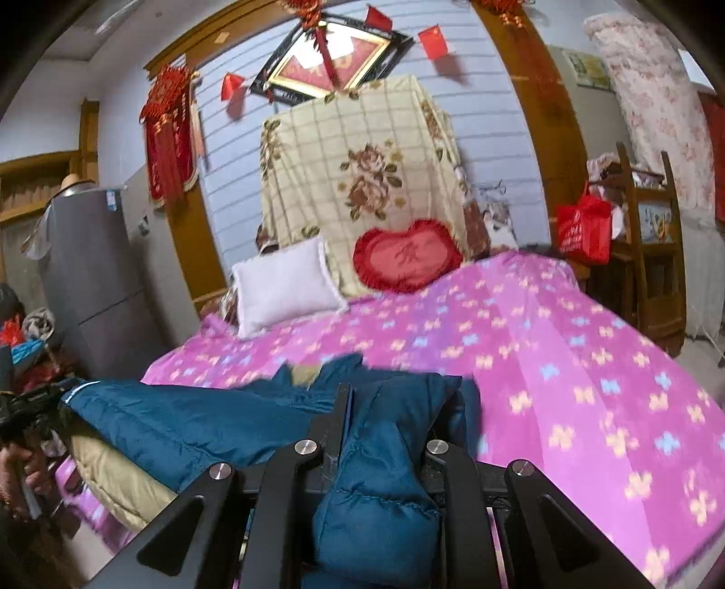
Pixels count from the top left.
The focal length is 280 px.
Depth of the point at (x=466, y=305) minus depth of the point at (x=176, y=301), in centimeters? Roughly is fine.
-85 centimetres.

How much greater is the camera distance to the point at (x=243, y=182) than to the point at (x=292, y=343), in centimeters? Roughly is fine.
46 centimetres.

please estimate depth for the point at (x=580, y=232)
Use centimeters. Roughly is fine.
88 centimetres.

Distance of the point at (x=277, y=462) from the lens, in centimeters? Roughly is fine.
7 centimetres.

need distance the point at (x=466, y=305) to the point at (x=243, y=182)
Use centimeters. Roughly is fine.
128 centimetres.

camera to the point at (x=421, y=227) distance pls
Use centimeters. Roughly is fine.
118 centimetres.

